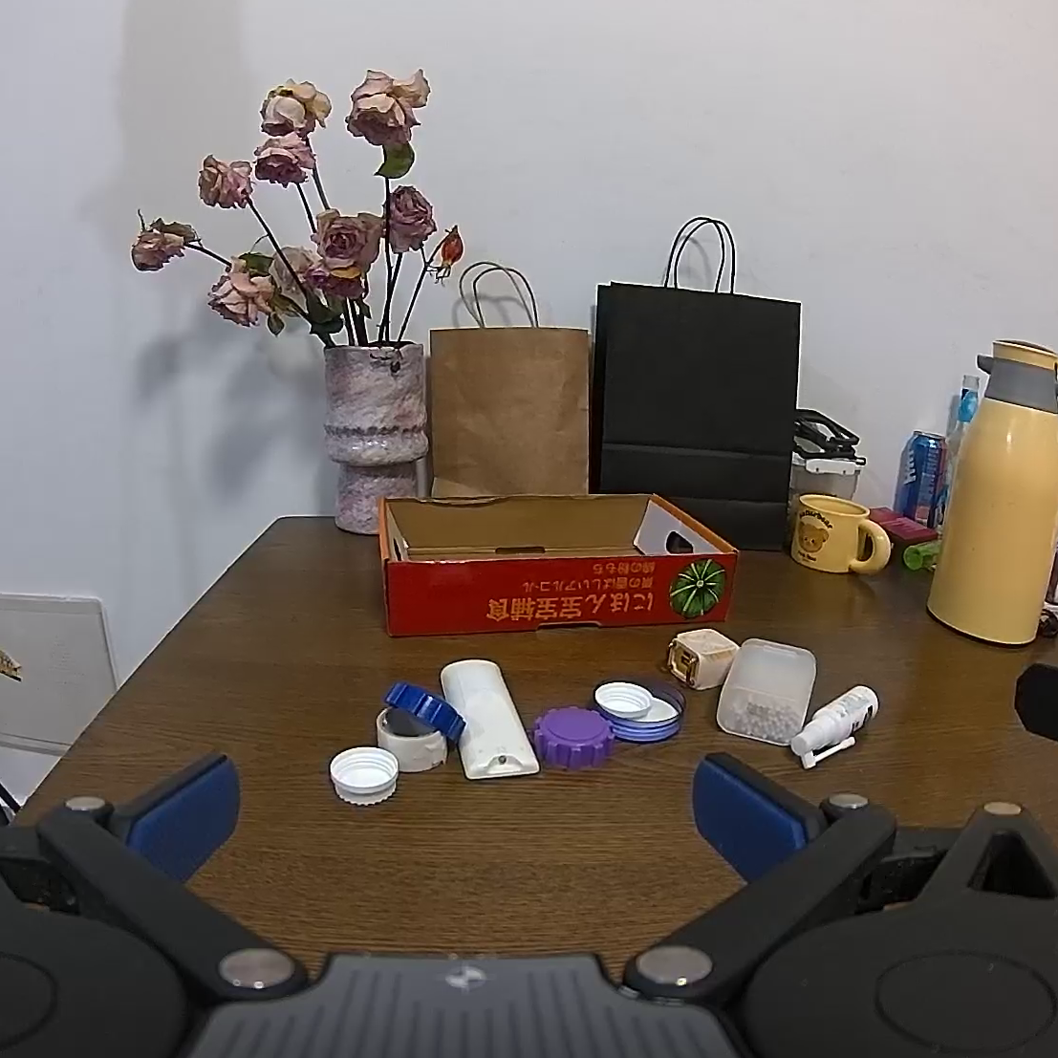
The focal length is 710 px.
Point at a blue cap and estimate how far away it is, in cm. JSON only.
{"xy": [421, 703], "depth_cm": 43.8}
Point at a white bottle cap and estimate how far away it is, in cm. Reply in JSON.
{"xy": [363, 772], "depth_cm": 40.9}
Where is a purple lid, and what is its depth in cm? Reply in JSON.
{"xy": [575, 738], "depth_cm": 44.7}
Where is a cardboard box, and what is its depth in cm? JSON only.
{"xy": [528, 561], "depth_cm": 60.9}
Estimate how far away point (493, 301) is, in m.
0.90
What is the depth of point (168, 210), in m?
0.86
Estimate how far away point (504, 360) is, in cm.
87.8
